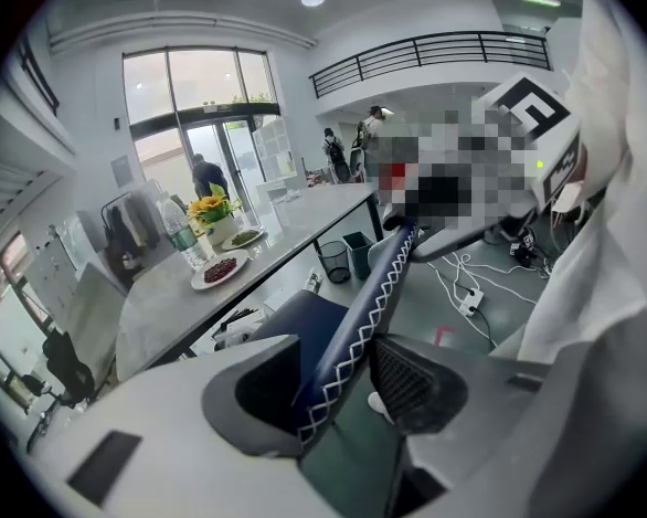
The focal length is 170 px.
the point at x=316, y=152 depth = 440 cm.
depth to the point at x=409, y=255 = 15 cm.
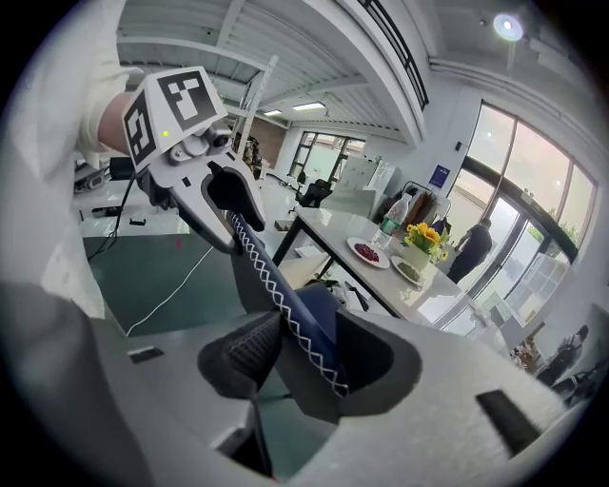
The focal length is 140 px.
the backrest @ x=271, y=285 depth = 11 cm.
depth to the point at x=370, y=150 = 330 cm.
